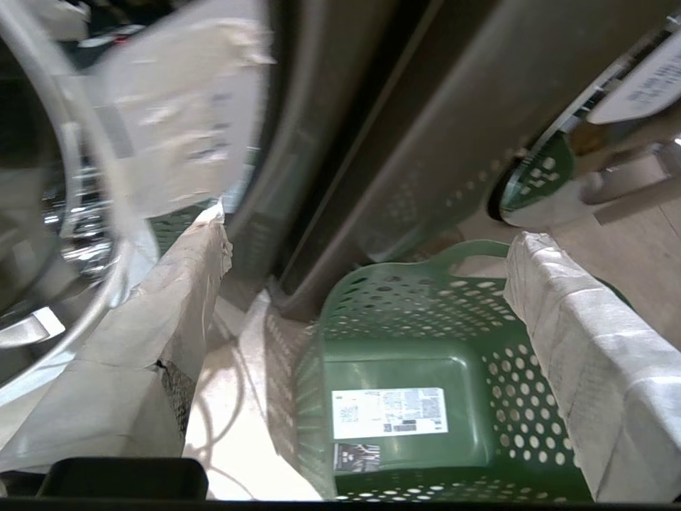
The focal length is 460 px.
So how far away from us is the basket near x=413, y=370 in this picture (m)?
Depth: 0.762 m.
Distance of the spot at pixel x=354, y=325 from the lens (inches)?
Approximately 26.2 in.
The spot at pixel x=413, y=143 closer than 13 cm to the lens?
no
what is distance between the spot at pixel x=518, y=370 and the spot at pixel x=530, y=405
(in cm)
Close to 5.0 cm.
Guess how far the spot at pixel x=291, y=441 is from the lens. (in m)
It's 0.680 m away.
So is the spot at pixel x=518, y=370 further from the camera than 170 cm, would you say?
no
